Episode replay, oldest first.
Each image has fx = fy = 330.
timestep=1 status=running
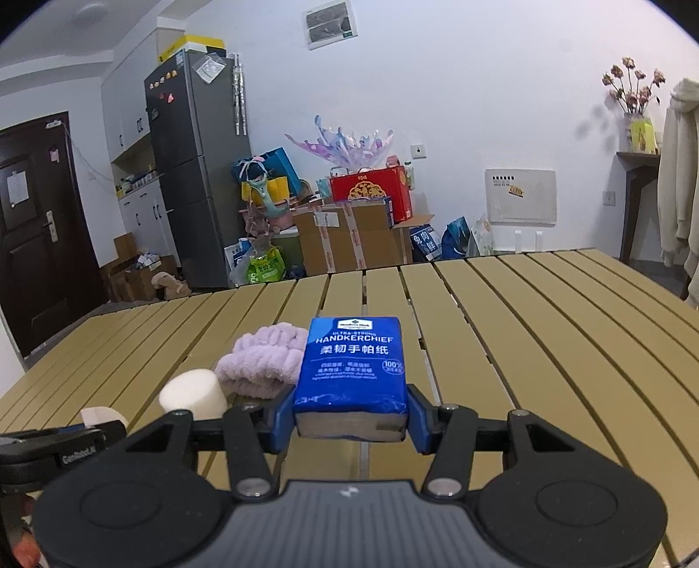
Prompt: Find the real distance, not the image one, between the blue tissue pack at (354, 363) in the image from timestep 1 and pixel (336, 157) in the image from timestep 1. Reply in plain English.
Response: The blue tissue pack at (354, 363) in the image from timestep 1 and pixel (336, 157) in the image from timestep 1 sit about 6.5 feet from each other.

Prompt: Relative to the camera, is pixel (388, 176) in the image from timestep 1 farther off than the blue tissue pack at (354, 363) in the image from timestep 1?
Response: Yes.

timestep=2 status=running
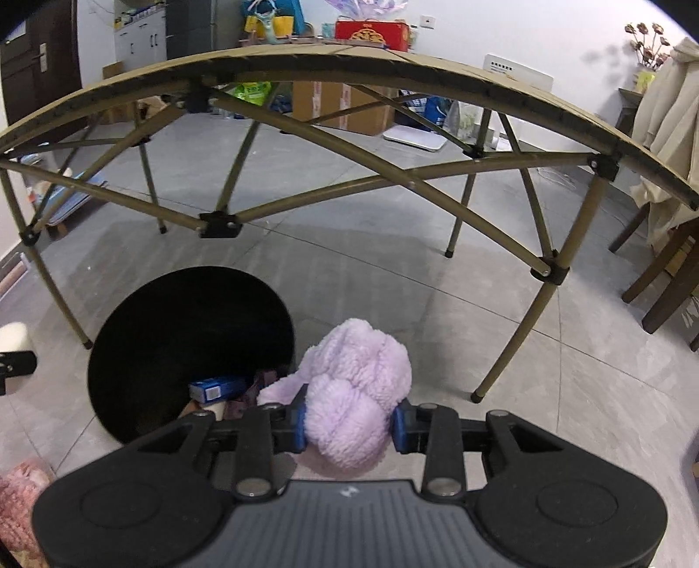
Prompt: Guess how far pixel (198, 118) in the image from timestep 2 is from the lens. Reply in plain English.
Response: From where the picture was taken, pixel (198, 118) in the image from timestep 2 is about 5.7 feet away.

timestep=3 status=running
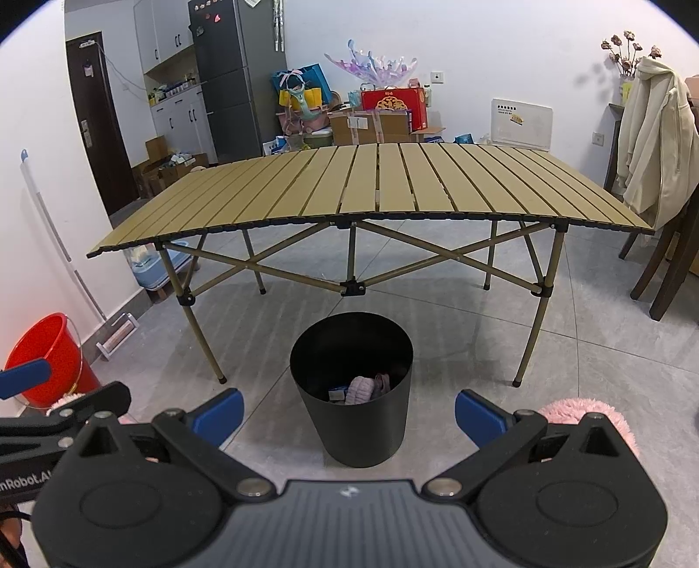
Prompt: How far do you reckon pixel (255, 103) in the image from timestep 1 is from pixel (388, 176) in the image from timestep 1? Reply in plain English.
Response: Taking depth into account, pixel (255, 103) in the image from timestep 1 and pixel (388, 176) in the image from timestep 1 are 4.5 feet apart.

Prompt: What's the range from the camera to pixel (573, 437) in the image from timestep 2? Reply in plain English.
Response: Looking through the camera, pixel (573, 437) in the image from timestep 2 is about 1.7 feet away.

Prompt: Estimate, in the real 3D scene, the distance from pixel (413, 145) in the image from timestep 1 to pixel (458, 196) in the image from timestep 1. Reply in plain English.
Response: The direct distance between pixel (413, 145) in the image from timestep 1 and pixel (458, 196) in the image from timestep 1 works out to 1.4 feet.

